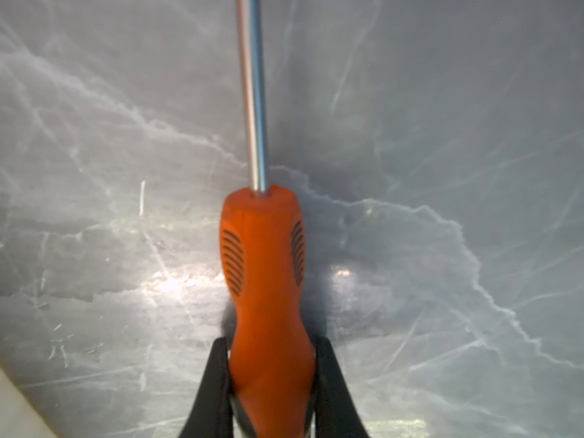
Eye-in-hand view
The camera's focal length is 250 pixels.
> Next, the distance between pixel (100,369) and pixel (403,328). In cm, please. Format: JSON
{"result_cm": 12.9}
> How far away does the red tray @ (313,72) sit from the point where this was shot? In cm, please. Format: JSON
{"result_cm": null}
> What depth would a depth sensor at the camera report for the table @ (93,189)? In cm, please. Format: JSON
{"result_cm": 7.5}
> How far from pixel (329,64) is pixel (307,325)? In cm, please. Format: JSON
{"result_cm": 8.2}
